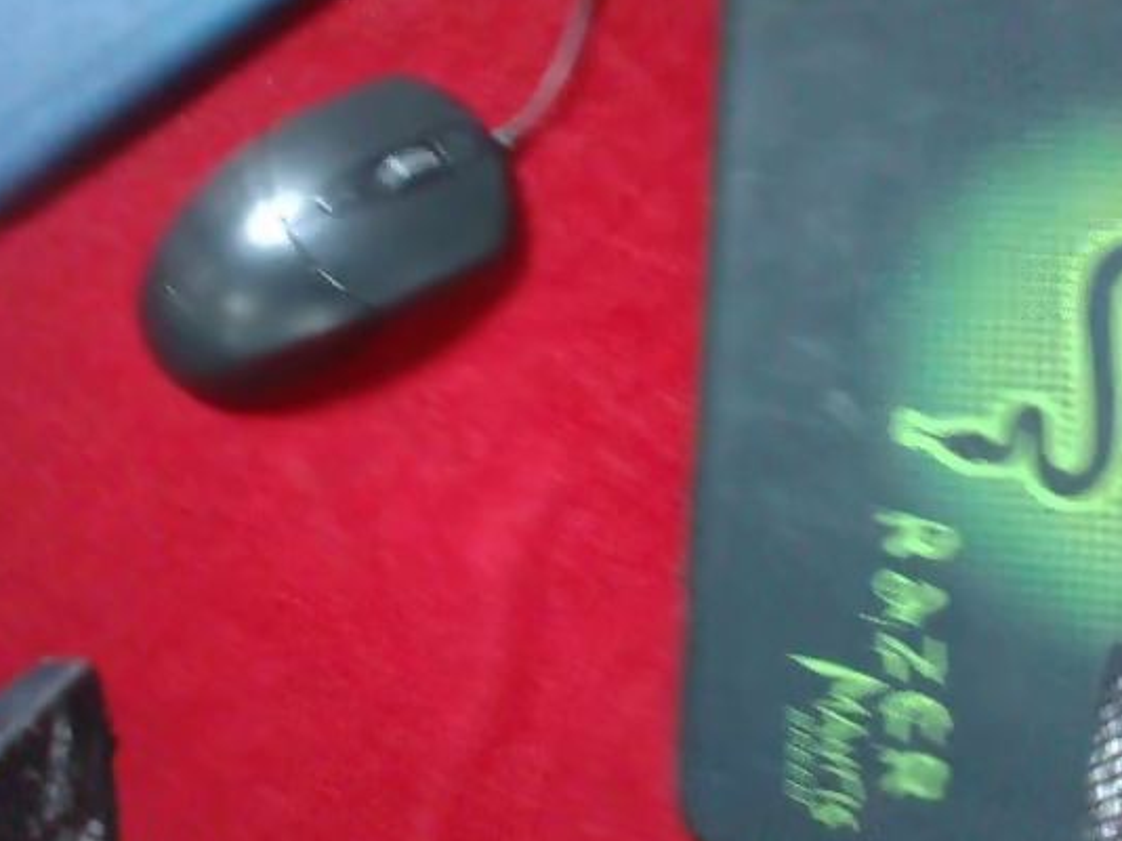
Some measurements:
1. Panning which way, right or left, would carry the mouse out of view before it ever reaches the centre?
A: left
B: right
B: right
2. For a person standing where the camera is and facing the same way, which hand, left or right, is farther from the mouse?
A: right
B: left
A: right
